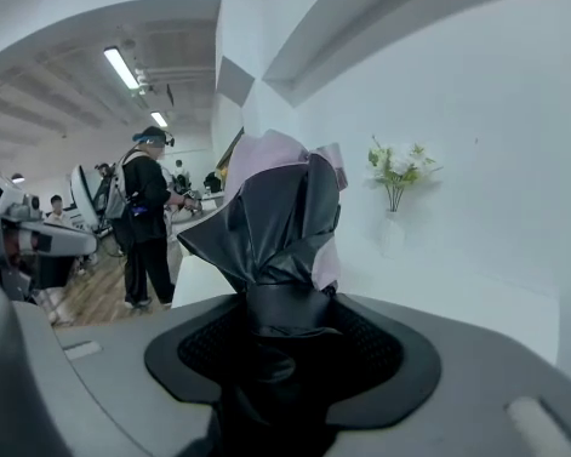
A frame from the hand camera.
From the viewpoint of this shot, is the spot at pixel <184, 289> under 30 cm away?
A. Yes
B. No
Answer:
B.
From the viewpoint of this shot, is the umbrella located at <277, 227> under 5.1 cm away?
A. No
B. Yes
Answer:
A.
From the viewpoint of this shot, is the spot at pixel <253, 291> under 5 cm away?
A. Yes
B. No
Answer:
B.
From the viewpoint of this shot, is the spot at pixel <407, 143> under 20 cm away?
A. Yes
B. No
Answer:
B.
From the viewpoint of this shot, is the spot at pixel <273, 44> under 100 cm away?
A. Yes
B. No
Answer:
A.
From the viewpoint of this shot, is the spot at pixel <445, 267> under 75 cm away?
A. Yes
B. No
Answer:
A.
